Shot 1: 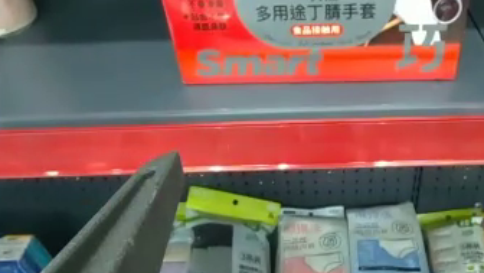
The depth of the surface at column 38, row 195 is 85 cm.
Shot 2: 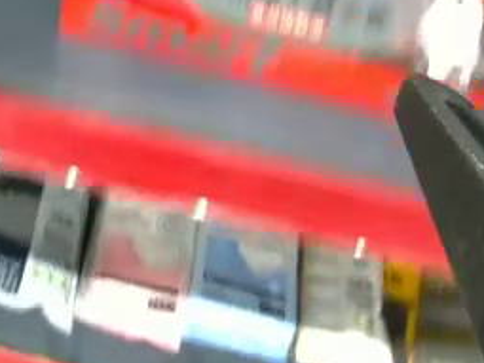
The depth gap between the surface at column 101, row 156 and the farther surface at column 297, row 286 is 45 cm.
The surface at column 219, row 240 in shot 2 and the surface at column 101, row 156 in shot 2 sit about 44 cm from each other.
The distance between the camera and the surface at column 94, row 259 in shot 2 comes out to 70 cm.
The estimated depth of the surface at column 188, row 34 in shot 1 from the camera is 40 cm.
